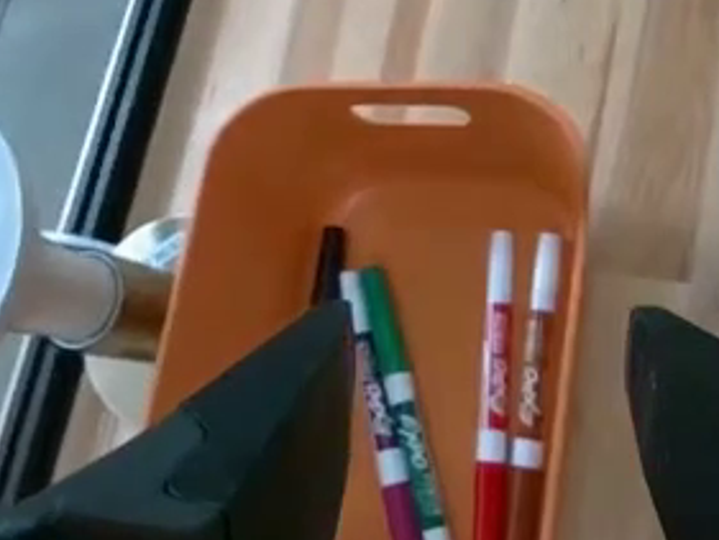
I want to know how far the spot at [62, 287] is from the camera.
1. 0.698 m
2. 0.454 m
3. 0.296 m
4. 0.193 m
3. 0.296 m
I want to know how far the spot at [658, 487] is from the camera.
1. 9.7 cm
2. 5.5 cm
1. 9.7 cm
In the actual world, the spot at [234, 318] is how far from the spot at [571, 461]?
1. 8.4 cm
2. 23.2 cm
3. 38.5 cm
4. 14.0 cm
4. 14.0 cm
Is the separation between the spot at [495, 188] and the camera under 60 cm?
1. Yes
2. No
1. Yes
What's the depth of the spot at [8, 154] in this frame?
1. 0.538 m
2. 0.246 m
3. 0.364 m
2. 0.246 m
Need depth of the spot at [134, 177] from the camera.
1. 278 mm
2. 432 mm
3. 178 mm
2. 432 mm
